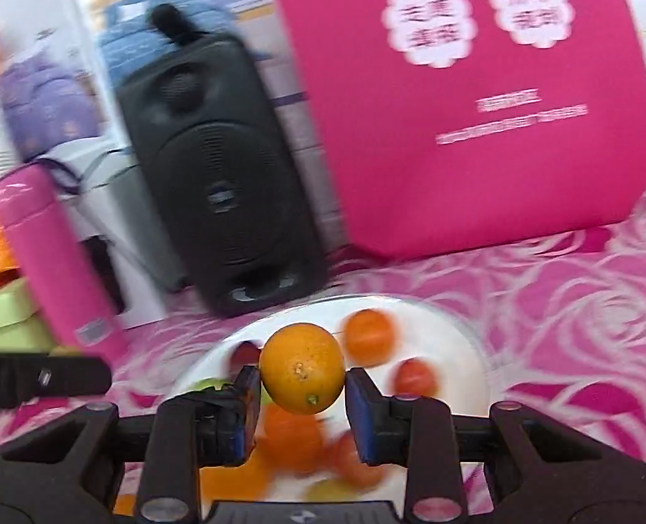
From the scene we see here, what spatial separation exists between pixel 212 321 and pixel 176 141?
16.2 cm

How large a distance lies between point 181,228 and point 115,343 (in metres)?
0.13

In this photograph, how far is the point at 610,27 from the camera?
0.959 ft

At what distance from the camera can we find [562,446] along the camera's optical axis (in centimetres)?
7.4

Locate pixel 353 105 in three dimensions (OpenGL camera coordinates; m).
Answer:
(0.023, 0.117, -0.333)

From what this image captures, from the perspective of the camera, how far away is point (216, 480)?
0.665 feet

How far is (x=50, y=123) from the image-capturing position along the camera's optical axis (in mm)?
440

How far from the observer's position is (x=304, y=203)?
1.192 ft

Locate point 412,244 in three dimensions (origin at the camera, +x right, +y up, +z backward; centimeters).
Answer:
(7.2, 1.4, -37.0)

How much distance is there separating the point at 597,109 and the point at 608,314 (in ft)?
0.56

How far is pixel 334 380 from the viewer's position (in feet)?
0.44

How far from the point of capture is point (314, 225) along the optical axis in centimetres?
37.4

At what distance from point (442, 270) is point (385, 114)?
0.13 m

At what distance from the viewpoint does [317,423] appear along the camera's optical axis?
217 mm

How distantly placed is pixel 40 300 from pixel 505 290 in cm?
38.5

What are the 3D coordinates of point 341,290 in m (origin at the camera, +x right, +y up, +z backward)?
(0.015, -0.023, -0.383)

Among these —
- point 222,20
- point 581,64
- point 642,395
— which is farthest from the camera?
point 222,20

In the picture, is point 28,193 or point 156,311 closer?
point 28,193

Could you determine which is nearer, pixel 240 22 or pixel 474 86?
pixel 474 86

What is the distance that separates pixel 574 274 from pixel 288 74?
1.045ft

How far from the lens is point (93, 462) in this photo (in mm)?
68

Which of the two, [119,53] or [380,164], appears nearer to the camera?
[380,164]

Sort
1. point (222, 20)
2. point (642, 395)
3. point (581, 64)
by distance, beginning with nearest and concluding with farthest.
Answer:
1. point (642, 395)
2. point (581, 64)
3. point (222, 20)
